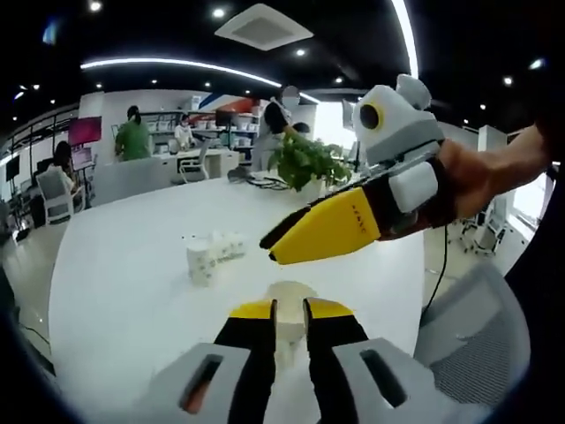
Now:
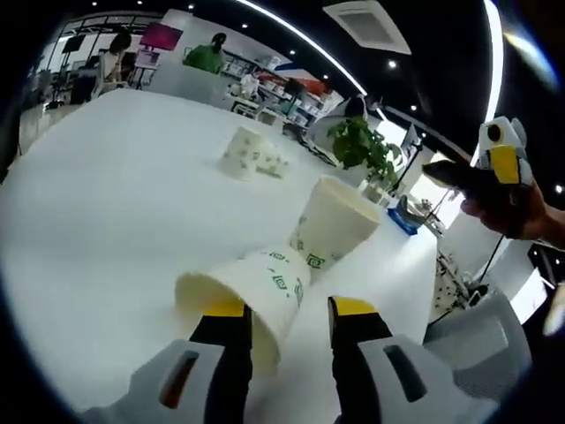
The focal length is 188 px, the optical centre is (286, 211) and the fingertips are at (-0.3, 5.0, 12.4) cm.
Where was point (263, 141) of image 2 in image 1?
[212, 247]
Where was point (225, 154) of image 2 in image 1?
[189, 271]
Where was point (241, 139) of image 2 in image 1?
[195, 259]
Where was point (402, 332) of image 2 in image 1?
[380, 335]
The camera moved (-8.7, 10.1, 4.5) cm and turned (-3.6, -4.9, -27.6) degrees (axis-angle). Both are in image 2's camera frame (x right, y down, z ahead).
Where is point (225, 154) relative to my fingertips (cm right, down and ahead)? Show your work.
Match in image 1: (189, 271)
Lens distortion: too large to triangulate
Depth ≈ 30.3 cm
Right of the camera ≈ -10.7 cm
Down from the camera ≈ -10.0 cm
Offset = (right, down, depth) - fingertips = (-10.7, -10.0, 30.3) - (-0.3, 5.0, 12.4) = (-10.4, -15.0, 17.9) cm
Between the fingers? no
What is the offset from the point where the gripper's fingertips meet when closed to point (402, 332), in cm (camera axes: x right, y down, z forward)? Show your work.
Match in image 1: (380, 335)
Lens distortion: too large to triangulate
Depth ≈ 18.7 cm
Right of the camera ≈ 16.4 cm
Down from the camera ≈ 17.2 cm
Offset = (right, down, depth) - fingertips = (16.4, 17.2, 18.7) - (-0.3, 5.0, 12.4) = (16.7, 12.2, 6.3) cm
Between the fingers? no
